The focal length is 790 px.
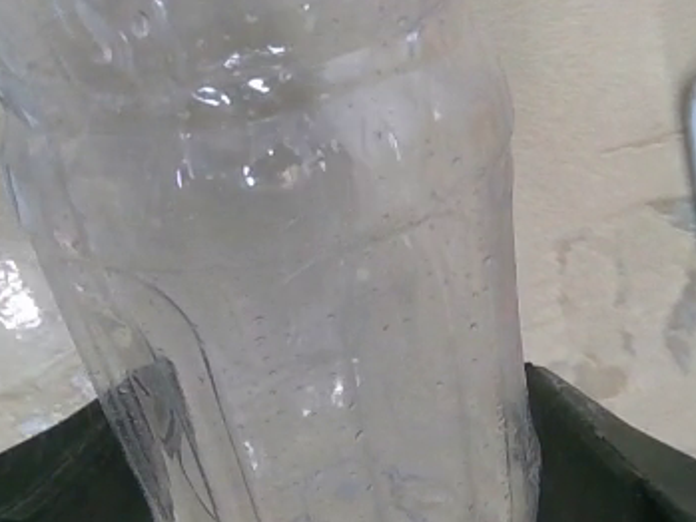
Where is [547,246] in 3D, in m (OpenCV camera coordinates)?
(0.059, -0.004, 0.234)

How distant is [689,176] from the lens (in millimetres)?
239

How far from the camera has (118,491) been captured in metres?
0.110

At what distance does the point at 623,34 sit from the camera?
0.693 feet

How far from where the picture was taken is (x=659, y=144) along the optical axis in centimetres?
23.1

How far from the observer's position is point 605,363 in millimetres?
263

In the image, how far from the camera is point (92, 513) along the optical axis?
0.329ft

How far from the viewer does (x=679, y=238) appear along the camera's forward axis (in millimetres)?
249

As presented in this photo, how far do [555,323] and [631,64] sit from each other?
8.1 centimetres

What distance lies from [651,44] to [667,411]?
0.450ft

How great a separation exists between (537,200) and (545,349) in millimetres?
54

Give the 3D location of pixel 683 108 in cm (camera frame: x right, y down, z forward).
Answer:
(9.8, -4.4, 22.8)

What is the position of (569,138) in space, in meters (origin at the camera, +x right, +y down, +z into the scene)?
(0.062, -0.034, 0.220)

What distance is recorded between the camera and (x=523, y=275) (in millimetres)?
236

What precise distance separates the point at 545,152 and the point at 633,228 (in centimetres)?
4.4

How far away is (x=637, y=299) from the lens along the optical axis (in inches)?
10.02

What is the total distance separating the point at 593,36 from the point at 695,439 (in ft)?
0.553

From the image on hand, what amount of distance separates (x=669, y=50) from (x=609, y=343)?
0.313ft
